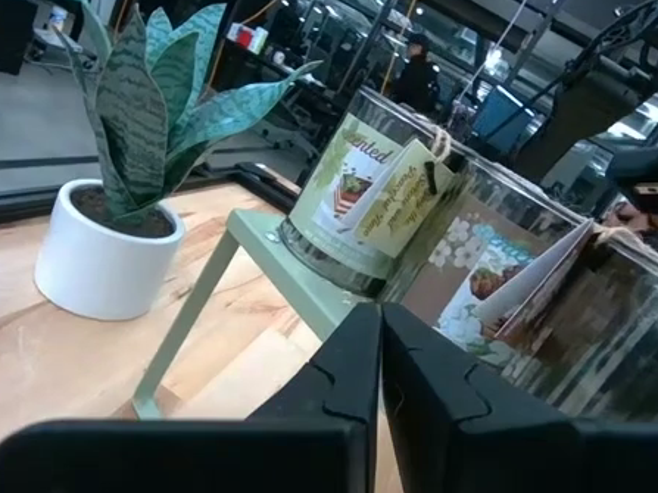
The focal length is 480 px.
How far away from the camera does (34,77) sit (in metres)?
3.113

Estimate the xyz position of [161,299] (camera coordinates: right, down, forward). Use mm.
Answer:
(-144, 46, 412)

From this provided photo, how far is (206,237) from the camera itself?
55.2cm

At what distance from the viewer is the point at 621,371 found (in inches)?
6.05

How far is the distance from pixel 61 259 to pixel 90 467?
0.354 m

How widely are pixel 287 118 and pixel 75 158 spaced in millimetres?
2051

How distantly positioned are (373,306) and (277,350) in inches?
13.29

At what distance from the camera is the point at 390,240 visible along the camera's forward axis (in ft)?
0.739

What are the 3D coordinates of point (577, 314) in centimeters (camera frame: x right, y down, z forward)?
(8.9, 2.4, 16.8)

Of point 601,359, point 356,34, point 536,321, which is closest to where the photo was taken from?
point 601,359

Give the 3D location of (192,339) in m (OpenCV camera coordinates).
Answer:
(-0.111, 0.075, 0.388)

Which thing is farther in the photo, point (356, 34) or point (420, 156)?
point (356, 34)

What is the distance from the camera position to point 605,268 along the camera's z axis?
162mm

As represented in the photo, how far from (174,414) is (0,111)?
2.799m

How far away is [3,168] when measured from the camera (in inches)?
79.36

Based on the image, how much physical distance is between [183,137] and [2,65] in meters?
3.312

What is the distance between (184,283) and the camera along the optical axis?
452 mm

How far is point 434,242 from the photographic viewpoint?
0.209 m

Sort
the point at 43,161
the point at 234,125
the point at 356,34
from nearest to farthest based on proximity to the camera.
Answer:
the point at 234,125, the point at 43,161, the point at 356,34

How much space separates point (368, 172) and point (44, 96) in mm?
3353

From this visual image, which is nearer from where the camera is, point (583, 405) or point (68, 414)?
point (583, 405)

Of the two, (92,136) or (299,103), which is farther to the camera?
(299,103)

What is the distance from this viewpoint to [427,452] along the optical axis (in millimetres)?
70
